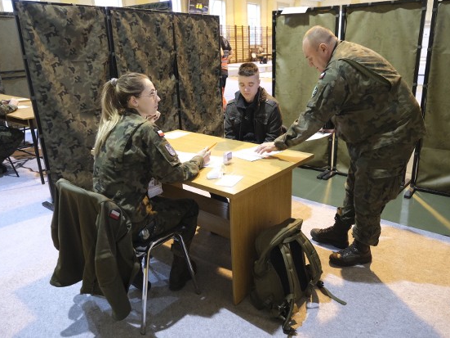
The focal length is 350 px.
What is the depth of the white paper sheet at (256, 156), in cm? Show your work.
Edges: (238, 158), (279, 151)
Actual size: about 26.8 cm
Size in the image = sqrt((279 - 238)^2 + (158 - 151)^2) = 42 px
Distance from the camera = focal length * actual size / size in the image = 350 * 26.8 / 42 = 223.3 cm
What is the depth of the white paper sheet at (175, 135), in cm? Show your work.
Edges: (166, 138), (190, 132)
Actual size: about 19.6 cm
Size in the image = sqrt((190 - 166)^2 + (138 - 132)^2) = 25 px
Distance from the camera = focal length * actual size / size in the image = 350 * 19.6 / 25 = 274.4 cm
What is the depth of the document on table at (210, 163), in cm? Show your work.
Edges: (178, 157), (222, 162)
Actual size: about 28.3 cm
Size in the image = sqrt((222 - 178)^2 + (162 - 157)^2) = 44 px
Distance from the camera = focal length * actual size / size in the image = 350 * 28.3 / 44 = 225.1 cm
